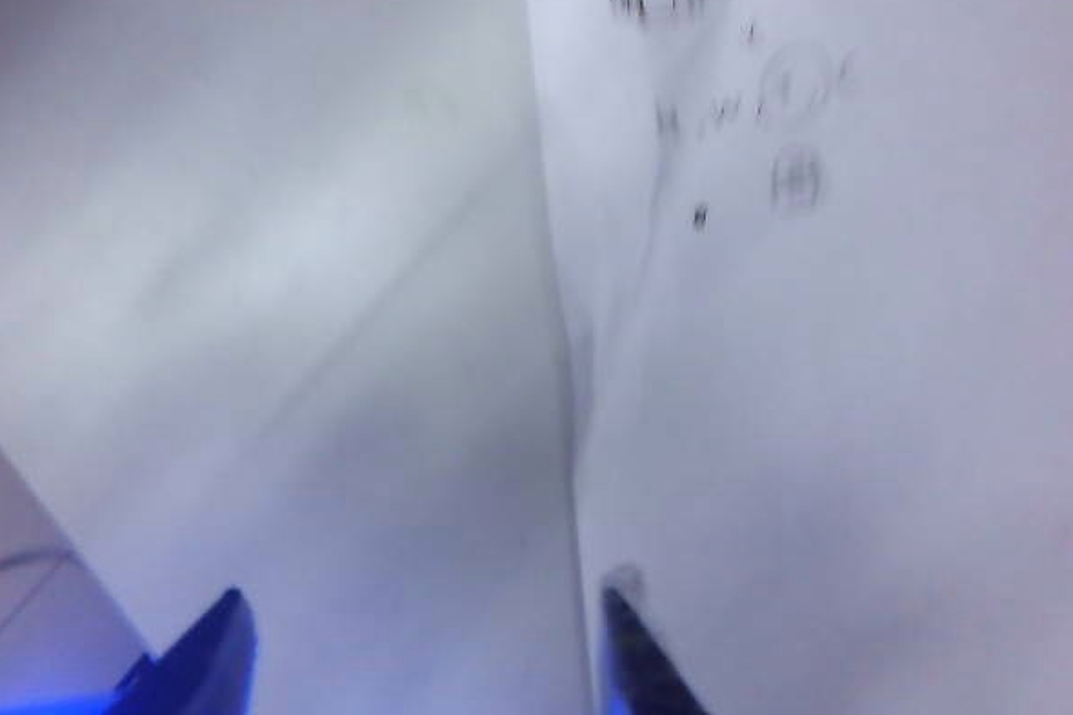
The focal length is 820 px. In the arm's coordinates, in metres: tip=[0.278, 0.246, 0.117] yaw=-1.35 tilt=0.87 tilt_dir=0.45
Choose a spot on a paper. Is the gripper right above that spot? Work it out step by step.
Paper: at (855, 299)
Going straight down, the gripper lands at: (576, 563)
Gap right in the image: about 0.063 m
Gap up in the image: about 0.057 m
Image right, in the arm's axes = (cos(yaw), sin(yaw)) = (cos(-1.35), sin(-1.35)) = (0.219, -0.976)
Image up, in the arm's axes = (-sin(yaw), cos(yaw)) = (0.976, 0.219)
Move = gap right * image right + gap up * image up = 0.063 * (0.219, -0.976) + 0.057 * (0.976, 0.219) = (0.069, -0.049) m
New position = tip + move = (0.278, 0.246) + (0.069, -0.049) = (0.347, 0.197) m
Length of the move = sqrt(0.069^2 + (-0.049)^2) = 0.085 m
Lined up (within 0.02 m)? 0.085 >= 0.02, so no
